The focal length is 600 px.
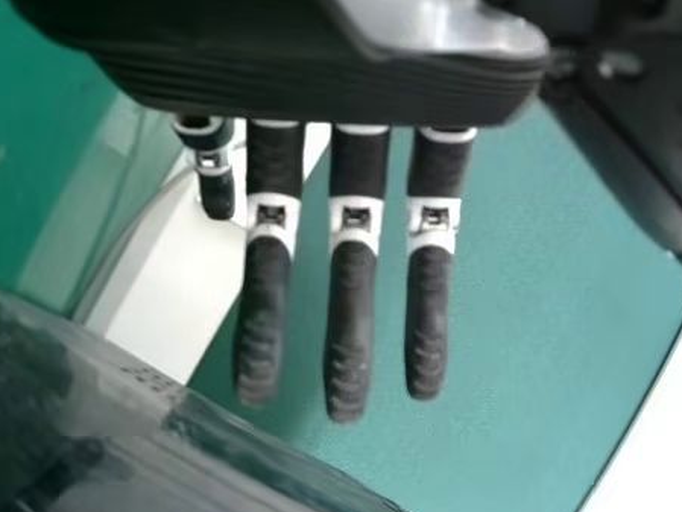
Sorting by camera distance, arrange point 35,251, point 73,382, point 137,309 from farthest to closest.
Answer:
point 137,309, point 35,251, point 73,382

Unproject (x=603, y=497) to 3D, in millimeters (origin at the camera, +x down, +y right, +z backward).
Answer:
(267, 292, -588)

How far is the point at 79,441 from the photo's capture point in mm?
134

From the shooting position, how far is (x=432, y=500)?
0.541 m

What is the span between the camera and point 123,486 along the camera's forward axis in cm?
12.9

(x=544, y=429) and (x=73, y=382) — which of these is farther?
(x=544, y=429)

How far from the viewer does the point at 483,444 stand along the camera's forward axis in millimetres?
560

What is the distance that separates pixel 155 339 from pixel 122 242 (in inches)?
3.55

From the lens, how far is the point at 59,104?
26.3cm

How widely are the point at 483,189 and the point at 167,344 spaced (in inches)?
13.52

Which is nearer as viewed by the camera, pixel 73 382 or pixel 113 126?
pixel 73 382

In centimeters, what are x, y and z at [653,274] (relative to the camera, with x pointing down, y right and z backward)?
(2.2, 36.2, -63.1)

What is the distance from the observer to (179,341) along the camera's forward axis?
0.506m

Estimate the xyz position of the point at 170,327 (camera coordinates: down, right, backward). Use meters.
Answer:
(0.063, -0.148, -0.501)

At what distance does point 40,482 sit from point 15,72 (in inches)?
6.91

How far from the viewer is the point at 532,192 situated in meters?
0.608

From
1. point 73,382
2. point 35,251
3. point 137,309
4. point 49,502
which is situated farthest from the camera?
point 137,309

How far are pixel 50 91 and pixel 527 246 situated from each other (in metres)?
0.482

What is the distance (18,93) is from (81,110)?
68mm

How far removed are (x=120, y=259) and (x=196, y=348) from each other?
105 mm

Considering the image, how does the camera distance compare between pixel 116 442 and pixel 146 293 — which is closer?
pixel 116 442

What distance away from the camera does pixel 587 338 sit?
1.971 ft

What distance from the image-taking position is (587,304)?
0.605m
